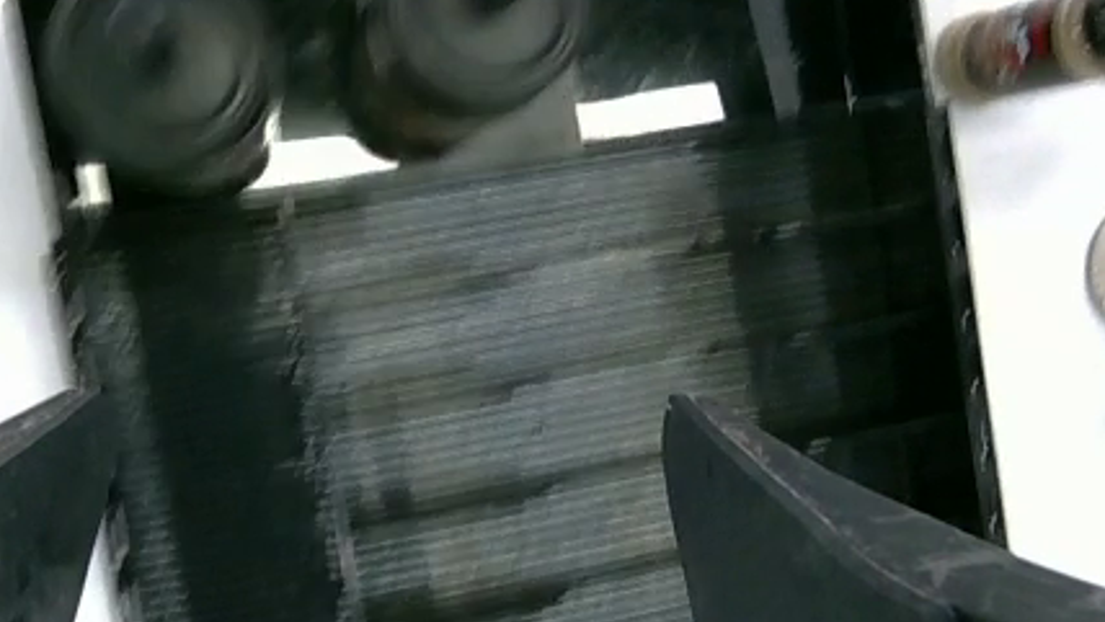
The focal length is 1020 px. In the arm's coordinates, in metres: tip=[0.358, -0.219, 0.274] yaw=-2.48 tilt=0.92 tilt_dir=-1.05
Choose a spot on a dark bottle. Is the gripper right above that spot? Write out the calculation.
Dark bottle: at (161, 65)
Where the gripper would land: (303, 356)
Error right in the image ≈ -0.045 m
Error up in the image ≈ 0.084 m
Image right, in the arm's axes = (cos(yaw), sin(yaw)) = (cos(-2.48), sin(-2.48)) = (-0.789, -0.614)
Image up, in the arm's axes = (-sin(yaw), cos(yaw)) = (0.614, -0.789)
Move = error right × image right + error up × image up = -0.045 × (-0.789, -0.614) + 0.084 × (0.614, -0.789) = (0.087, -0.039) m
New position = tip + move = (0.358, -0.219) + (0.087, -0.039) = (0.445, -0.258) m
Distance to move = √(0.087² + (-0.039)²) = 0.095 m
Lined up (within 0.02 m)? 0.095 ≥ 0.02, so no
